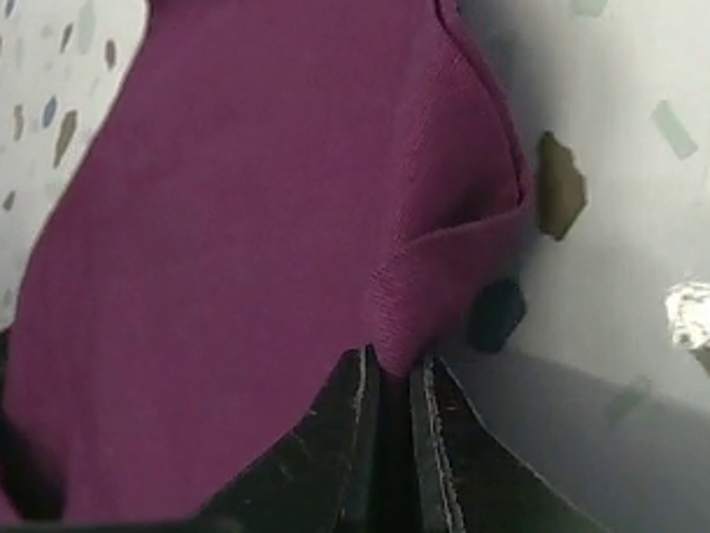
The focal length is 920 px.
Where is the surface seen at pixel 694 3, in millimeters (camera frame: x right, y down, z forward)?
(53, -41, 139)

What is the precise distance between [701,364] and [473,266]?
0.038m

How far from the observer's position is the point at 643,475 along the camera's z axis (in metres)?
0.137

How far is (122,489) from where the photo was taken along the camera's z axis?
27.0cm

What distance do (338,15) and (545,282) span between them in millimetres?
88

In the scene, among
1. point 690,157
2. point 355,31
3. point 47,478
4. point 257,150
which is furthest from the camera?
point 47,478

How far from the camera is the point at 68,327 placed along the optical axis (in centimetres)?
31.3

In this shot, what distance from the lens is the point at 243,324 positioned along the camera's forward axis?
0.231 m

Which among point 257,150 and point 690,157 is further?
point 257,150

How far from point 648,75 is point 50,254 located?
9.47 inches

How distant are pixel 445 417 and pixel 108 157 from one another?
216mm

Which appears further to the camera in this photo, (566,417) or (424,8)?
(424,8)

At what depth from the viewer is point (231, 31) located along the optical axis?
24.7 cm

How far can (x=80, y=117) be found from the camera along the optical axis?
13.87 inches

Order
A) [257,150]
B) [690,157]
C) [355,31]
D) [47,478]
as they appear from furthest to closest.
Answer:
[47,478], [257,150], [355,31], [690,157]

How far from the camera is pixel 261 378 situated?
8.73 inches

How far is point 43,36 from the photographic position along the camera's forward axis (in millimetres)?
398

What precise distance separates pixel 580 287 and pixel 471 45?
0.046m

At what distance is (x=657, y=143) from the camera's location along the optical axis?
14.2cm

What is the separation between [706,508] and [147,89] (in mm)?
210

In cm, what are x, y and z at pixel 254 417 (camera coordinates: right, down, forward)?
(-2.4, 3.6, 22.3)

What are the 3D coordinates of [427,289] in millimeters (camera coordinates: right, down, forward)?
(11, 4, 141)
